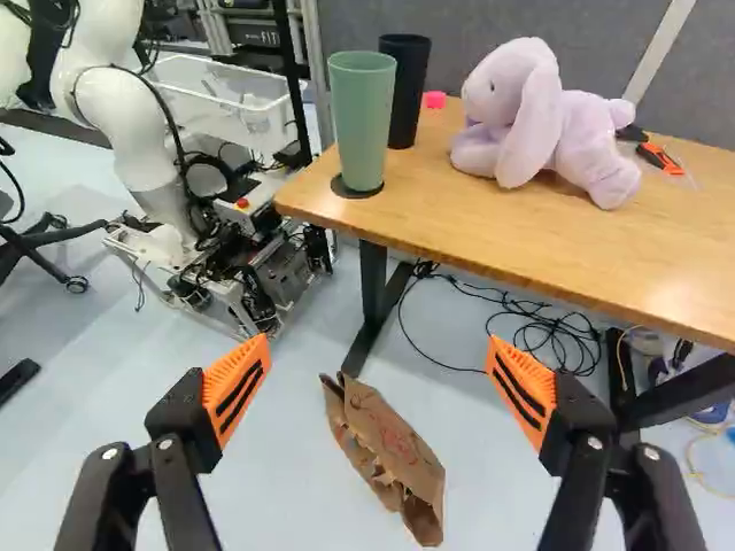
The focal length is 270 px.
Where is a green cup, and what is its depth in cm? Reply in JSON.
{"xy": [361, 75], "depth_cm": 31.6}
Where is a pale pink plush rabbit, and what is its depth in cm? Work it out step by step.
Location: (530, 125)
Endpoints: (463, 100), (613, 132)
Apparent size = √((613 - 463)² + (132 - 100)²) = 153 px
Real size ≈ 22.5 cm
Distance from the camera = focal length × real size / apparent size = 270 × 22.5 / 153 = 39.7 cm
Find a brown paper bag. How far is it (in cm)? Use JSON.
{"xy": [402, 470], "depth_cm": 57.4}
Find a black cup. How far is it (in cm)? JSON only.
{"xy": [409, 48], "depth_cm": 40.9}
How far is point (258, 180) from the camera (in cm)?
77.7
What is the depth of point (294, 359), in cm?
100.8
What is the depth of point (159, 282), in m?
1.240
